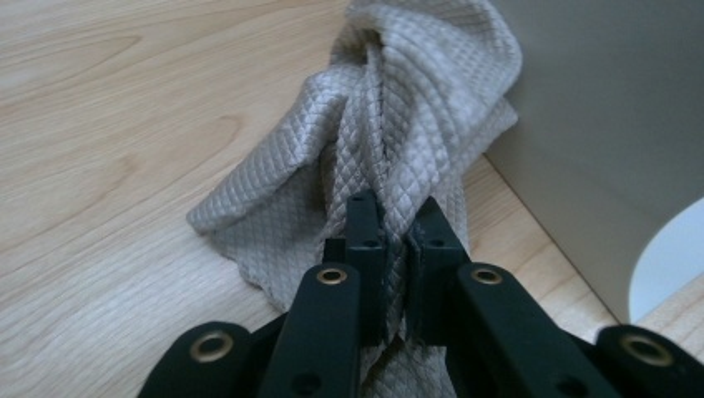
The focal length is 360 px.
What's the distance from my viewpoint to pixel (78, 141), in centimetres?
I'd estimate 13.3 centimetres.
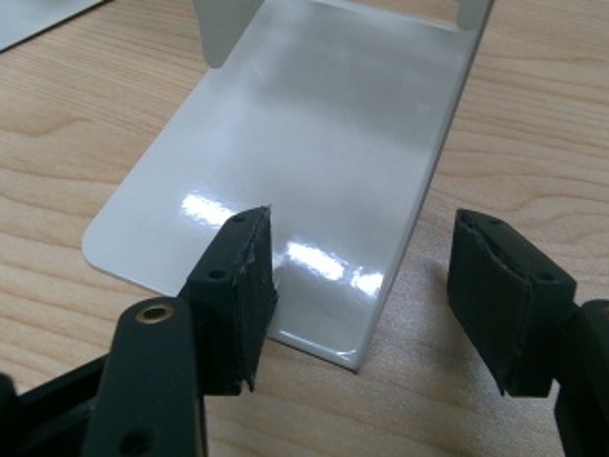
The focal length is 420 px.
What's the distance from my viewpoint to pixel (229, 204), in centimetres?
I'd estimate 12.4 centimetres.
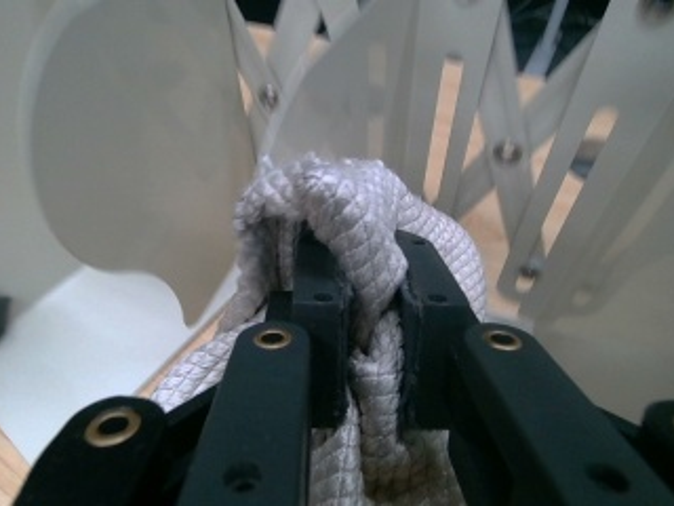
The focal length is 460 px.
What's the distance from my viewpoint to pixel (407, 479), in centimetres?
I'd estimate 9.3 centimetres.
